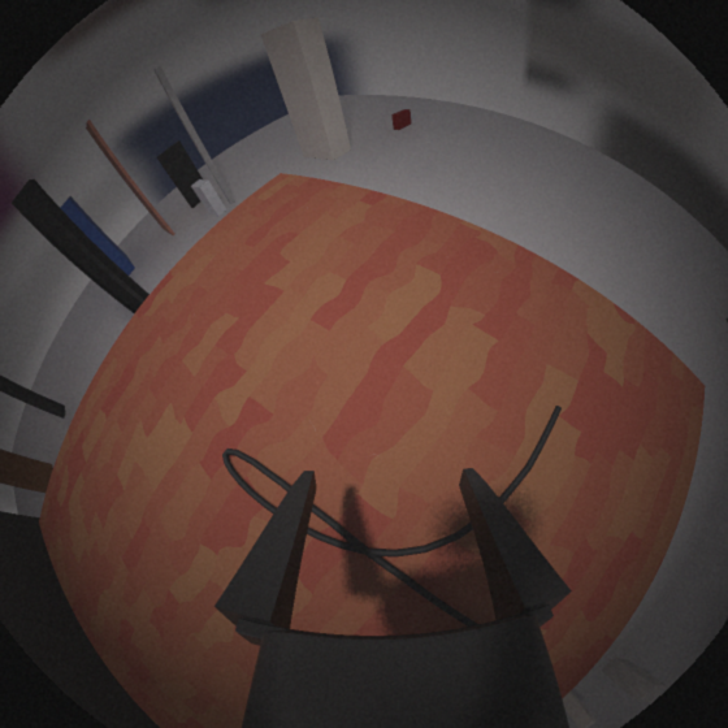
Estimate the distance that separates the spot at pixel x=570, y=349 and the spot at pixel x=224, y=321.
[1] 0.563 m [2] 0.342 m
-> [2] 0.342 m
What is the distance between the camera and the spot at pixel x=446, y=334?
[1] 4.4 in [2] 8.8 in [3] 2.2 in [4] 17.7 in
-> [2] 8.8 in
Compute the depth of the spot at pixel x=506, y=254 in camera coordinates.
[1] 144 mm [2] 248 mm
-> [2] 248 mm
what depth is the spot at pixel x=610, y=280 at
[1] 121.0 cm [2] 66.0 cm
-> [1] 121.0 cm
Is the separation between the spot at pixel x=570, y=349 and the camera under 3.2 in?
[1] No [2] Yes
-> [1] No
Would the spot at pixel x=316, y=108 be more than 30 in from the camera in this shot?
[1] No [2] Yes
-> [2] Yes
